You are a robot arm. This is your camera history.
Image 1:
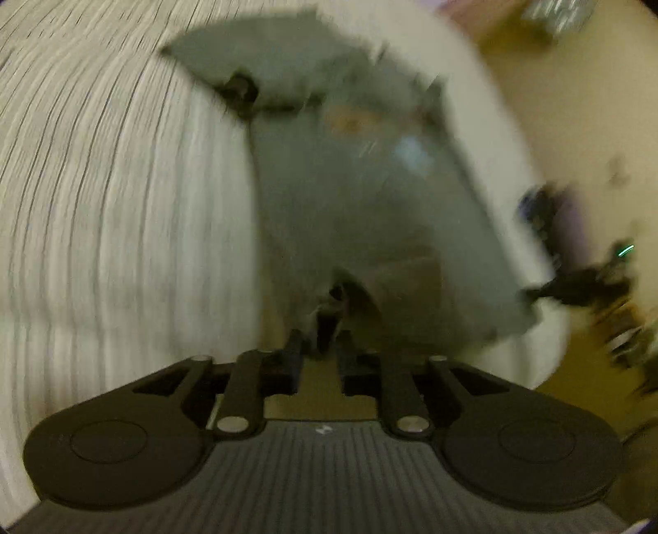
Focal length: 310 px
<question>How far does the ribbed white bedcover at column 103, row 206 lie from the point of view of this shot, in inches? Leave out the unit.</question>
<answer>6.4</answer>
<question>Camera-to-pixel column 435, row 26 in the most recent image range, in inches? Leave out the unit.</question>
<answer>33.0</answer>
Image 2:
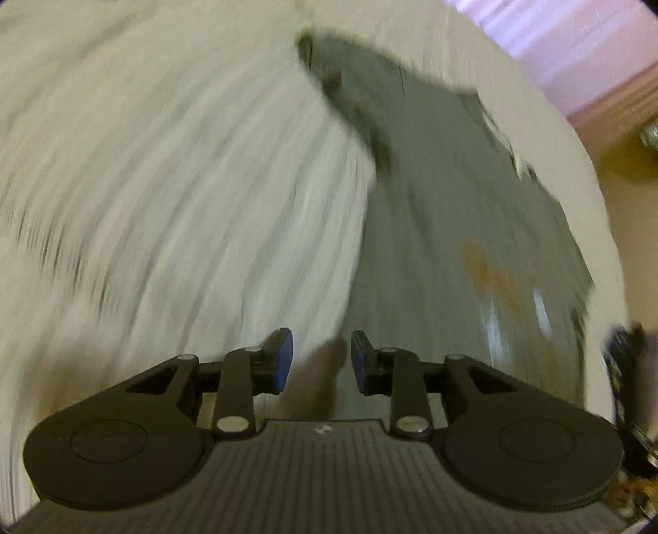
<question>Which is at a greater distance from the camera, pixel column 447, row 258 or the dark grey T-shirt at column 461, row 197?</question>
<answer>dark grey T-shirt at column 461, row 197</answer>
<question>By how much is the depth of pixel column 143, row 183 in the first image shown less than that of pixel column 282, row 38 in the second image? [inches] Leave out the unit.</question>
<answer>2.7</answer>
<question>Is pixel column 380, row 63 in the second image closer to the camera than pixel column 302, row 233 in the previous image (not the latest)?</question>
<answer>No.</answer>
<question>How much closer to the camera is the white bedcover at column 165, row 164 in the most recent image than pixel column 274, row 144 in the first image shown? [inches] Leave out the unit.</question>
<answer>3.6</answer>
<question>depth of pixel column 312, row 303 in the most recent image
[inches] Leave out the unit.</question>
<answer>7.4</answer>
